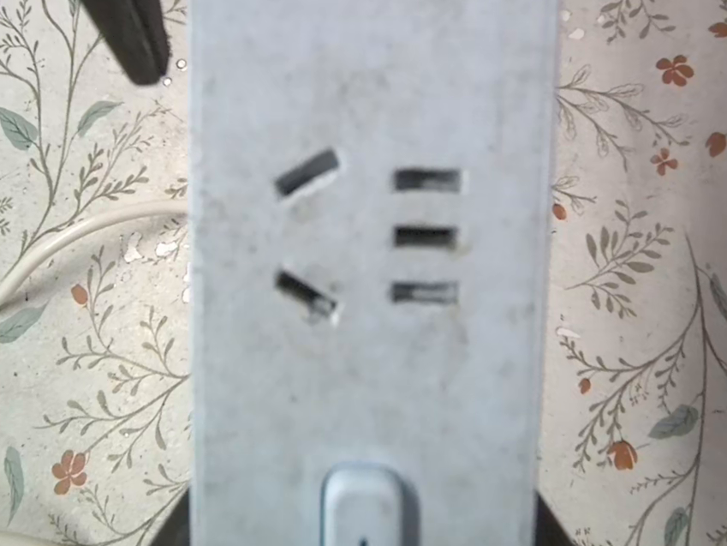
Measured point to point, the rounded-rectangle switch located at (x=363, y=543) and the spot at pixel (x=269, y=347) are 0.9 inches apart.
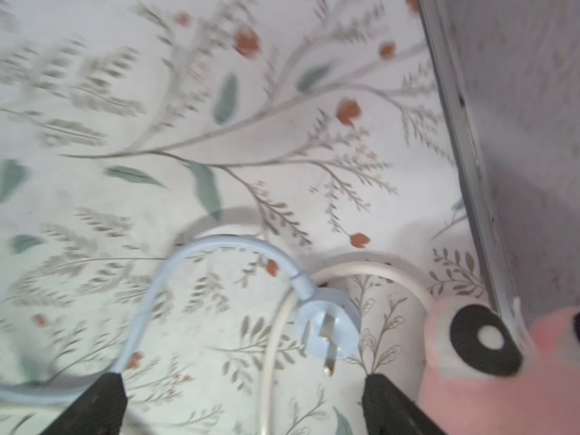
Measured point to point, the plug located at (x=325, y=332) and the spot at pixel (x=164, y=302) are 4.0 inches apart.
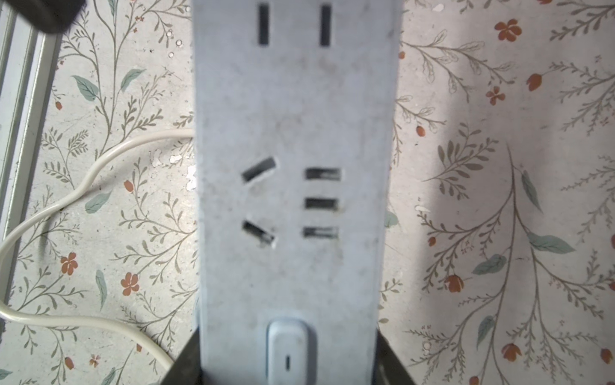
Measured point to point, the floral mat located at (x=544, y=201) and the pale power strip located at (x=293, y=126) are 9.0 inches apart.
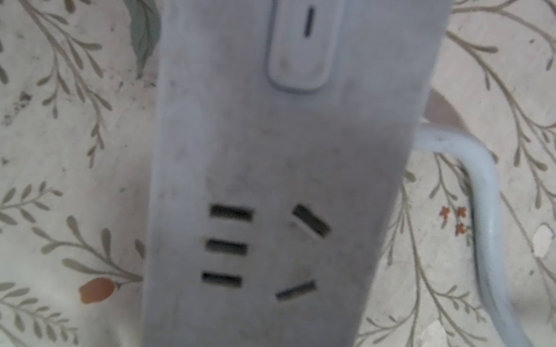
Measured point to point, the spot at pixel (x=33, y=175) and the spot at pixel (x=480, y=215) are 5.7 inches apart.
